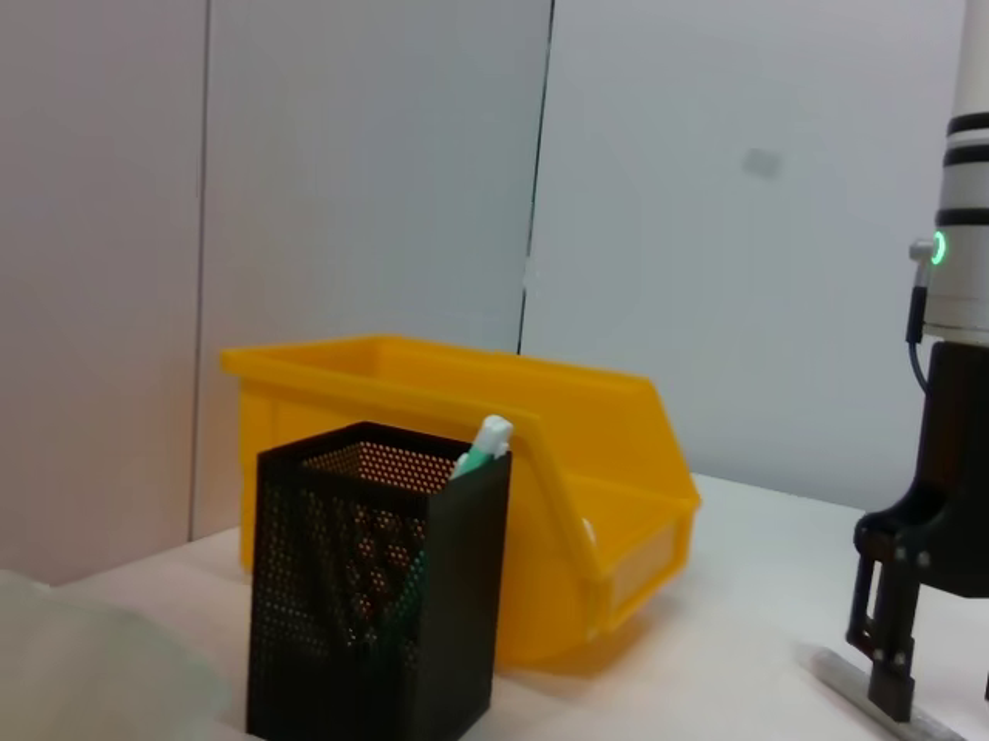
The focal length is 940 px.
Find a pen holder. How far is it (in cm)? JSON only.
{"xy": [379, 551], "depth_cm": 32.3}
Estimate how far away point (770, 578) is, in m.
0.576
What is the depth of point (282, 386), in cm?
46.4
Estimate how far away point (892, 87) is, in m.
0.739
